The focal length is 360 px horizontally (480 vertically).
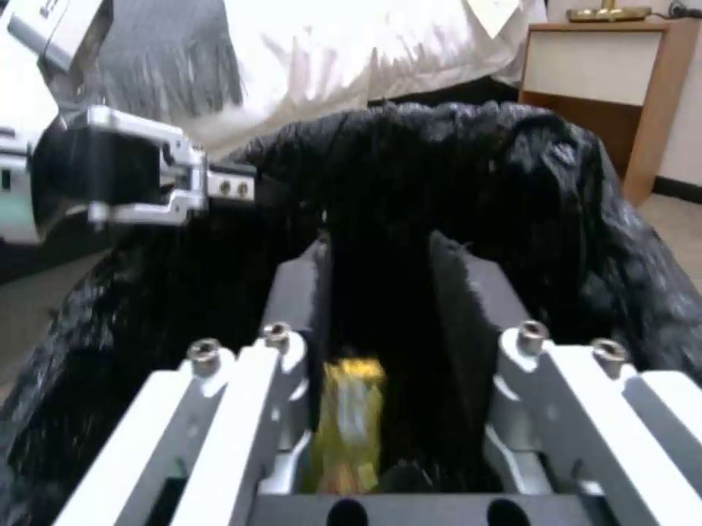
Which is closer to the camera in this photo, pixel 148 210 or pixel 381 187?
pixel 148 210

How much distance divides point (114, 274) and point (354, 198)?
5.81 inches

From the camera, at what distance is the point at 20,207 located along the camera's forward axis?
0.161m

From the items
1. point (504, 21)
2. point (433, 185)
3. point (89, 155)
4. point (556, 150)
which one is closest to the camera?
point (89, 155)

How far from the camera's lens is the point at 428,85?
1.068m

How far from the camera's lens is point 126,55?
56.6cm

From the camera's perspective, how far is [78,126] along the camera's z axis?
162 millimetres

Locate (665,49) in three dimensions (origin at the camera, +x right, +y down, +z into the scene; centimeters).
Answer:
(89.3, -46.0, 101.3)

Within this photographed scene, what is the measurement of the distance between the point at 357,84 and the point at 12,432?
0.834m

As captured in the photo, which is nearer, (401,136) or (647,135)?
(401,136)

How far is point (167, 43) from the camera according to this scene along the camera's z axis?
597 mm

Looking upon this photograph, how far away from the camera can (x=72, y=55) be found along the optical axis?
0.179m

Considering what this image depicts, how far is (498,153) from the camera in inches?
8.32

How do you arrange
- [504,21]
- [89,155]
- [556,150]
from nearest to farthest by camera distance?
[89,155]
[556,150]
[504,21]

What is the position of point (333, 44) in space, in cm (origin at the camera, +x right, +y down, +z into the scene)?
(-4.1, -37.2, 80.1)

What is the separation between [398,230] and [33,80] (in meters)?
0.207

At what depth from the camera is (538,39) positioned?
122.6 centimetres

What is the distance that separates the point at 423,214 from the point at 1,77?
22.7cm

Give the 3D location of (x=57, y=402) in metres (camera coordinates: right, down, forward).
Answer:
(-0.125, 0.044, 0.150)

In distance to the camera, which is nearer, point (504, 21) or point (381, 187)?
point (381, 187)

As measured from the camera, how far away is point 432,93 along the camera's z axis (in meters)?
1.097

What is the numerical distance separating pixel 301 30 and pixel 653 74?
100.7 cm

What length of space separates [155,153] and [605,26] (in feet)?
4.401
